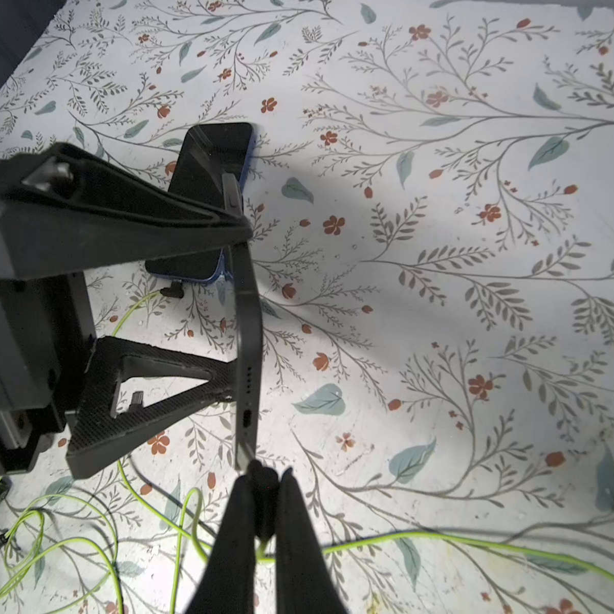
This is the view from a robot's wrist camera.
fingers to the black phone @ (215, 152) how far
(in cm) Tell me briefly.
28.2 cm away.
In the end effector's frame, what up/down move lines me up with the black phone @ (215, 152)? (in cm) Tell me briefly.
Move the gripper 6.1 cm up.
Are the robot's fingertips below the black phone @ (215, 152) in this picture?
Yes.
